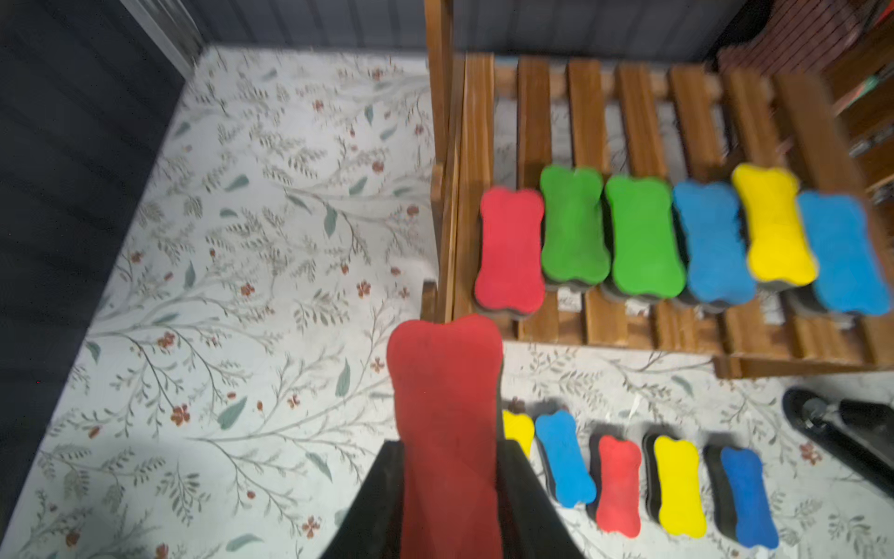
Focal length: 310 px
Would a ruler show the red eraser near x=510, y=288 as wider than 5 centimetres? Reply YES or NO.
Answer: NO
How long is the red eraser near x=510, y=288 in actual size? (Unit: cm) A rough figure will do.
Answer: 7 centimetres
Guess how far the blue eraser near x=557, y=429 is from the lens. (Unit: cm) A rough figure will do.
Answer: 29 centimetres
